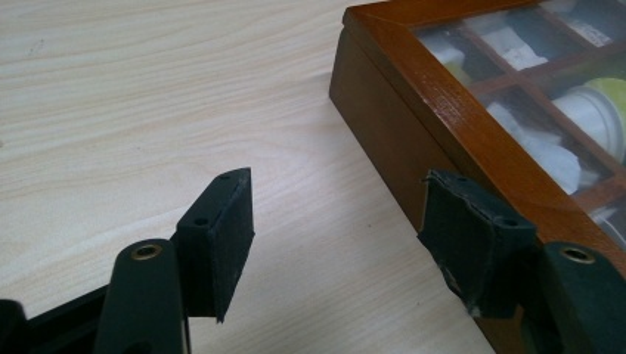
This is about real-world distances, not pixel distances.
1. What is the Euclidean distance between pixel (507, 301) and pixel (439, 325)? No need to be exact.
Approximately 0.08 meters.
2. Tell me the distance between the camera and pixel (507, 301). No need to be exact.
Approximately 0.07 meters.
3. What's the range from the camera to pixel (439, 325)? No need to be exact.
Approximately 0.14 meters.
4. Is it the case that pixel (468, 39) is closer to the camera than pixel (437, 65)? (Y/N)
N.
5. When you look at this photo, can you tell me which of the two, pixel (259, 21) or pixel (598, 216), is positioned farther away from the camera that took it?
Pixel (259, 21).
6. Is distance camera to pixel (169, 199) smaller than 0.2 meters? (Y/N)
Y.
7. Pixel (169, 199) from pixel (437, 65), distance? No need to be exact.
Approximately 0.14 meters.
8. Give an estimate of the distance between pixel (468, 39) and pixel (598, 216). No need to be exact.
Approximately 0.11 meters.
